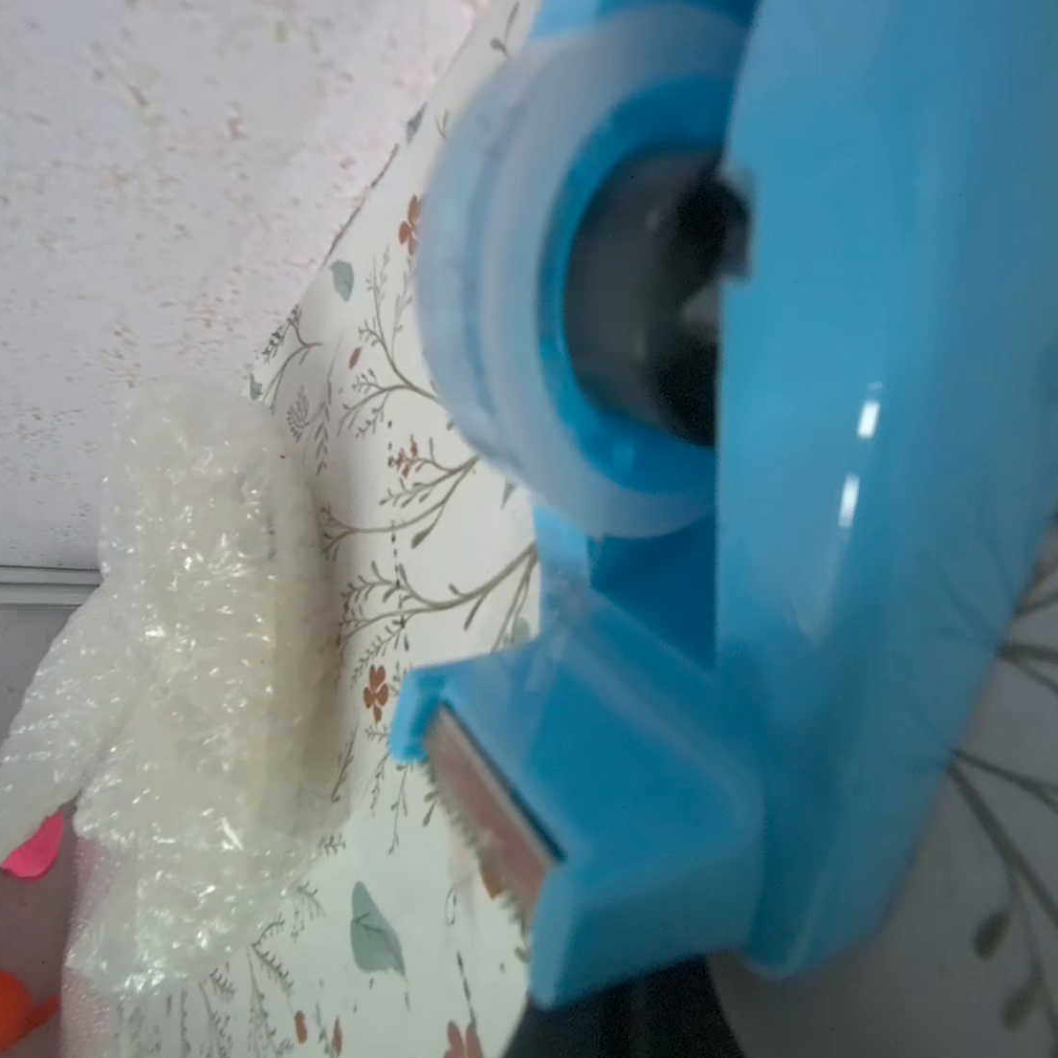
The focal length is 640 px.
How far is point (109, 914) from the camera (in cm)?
19.8
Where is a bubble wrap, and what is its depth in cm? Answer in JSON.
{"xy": [173, 722], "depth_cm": 16.7}
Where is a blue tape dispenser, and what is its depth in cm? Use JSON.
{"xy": [811, 188], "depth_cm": 4.2}
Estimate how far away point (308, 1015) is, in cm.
18.3
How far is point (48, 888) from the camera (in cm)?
54.7
